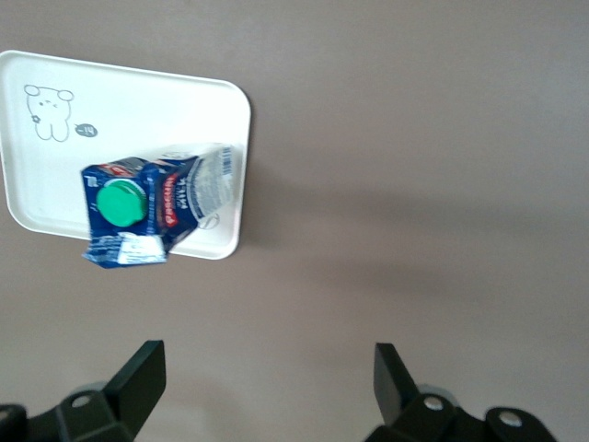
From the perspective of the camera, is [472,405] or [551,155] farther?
[472,405]

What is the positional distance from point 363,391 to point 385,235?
25.0 cm

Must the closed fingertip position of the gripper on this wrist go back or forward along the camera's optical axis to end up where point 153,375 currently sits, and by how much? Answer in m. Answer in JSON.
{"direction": "back", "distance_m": 0.026}

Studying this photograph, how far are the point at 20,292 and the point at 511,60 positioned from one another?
0.712 metres

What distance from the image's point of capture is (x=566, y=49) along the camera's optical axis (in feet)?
1.244

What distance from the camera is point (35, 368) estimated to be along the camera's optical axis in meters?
0.560

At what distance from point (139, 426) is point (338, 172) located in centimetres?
35.3

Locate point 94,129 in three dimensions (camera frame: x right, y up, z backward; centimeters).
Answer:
(-25.1, 11.5, -43.7)

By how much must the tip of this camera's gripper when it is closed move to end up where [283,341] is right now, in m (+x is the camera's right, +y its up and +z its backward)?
(-0.008, -0.112, -0.350)

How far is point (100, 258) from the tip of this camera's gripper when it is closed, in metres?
0.173

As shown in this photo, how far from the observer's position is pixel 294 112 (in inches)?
16.43

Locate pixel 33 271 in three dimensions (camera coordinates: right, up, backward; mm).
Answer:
(-378, -70, -507)

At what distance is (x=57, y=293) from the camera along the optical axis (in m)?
0.515

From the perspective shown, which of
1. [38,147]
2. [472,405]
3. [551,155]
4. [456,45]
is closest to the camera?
[456,45]

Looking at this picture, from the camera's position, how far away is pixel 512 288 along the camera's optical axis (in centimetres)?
46.6

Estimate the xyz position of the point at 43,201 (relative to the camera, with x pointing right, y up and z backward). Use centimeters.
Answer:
(-33.8, 2.8, -47.2)

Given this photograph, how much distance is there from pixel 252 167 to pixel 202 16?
0.175m

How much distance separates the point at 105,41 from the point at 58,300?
36.6cm

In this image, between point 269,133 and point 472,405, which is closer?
point 269,133

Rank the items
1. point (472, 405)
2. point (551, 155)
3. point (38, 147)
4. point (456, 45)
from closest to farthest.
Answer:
point (456, 45) < point (551, 155) < point (38, 147) < point (472, 405)

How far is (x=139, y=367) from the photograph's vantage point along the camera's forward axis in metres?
0.126

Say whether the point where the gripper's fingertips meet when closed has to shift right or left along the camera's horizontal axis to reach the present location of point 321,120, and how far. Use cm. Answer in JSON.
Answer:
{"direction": "right", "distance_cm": 4.0}

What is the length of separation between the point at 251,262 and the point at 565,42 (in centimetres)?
43.8

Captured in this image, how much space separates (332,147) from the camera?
0.427 m

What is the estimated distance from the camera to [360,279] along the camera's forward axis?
476 mm

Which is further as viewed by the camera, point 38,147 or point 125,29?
point 38,147

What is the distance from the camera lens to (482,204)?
17.14 inches
